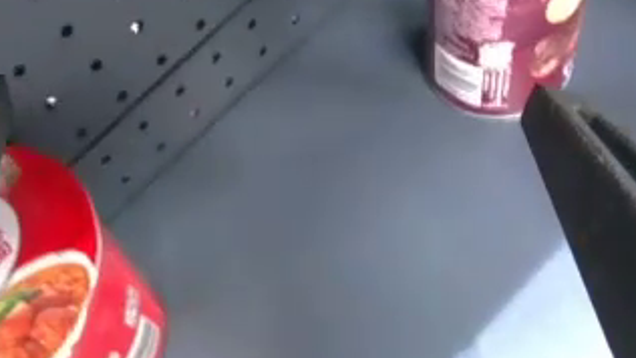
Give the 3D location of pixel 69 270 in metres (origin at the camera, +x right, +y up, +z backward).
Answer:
(-0.084, -0.031, -0.213)

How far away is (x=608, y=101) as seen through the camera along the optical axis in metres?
0.319

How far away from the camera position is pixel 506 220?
30.7cm

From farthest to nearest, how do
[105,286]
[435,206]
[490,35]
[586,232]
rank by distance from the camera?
[435,206], [490,35], [105,286], [586,232]

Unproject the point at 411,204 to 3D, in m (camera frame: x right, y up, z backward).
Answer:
(0.042, -0.011, -0.316)

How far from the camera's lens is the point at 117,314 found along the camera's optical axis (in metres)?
0.243

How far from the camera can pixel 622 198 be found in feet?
0.340

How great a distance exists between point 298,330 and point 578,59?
0.184 meters

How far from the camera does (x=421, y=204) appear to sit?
0.315 metres

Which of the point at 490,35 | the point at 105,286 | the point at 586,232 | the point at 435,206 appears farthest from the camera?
the point at 435,206

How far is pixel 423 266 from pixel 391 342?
37mm

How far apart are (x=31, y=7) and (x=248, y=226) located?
14.9 cm

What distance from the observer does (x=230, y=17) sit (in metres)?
0.312

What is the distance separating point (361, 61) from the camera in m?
0.352

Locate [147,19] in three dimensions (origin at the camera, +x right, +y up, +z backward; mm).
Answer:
(-73, 69, -272)

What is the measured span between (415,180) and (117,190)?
0.487 feet

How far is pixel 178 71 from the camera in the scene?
0.306m

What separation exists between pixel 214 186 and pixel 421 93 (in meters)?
0.115

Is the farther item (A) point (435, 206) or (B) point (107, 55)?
(A) point (435, 206)

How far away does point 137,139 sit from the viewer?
0.316 m

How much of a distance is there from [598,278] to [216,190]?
9.62 inches

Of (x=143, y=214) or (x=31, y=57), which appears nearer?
(x=31, y=57)

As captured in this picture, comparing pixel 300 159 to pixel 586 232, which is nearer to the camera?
pixel 586 232
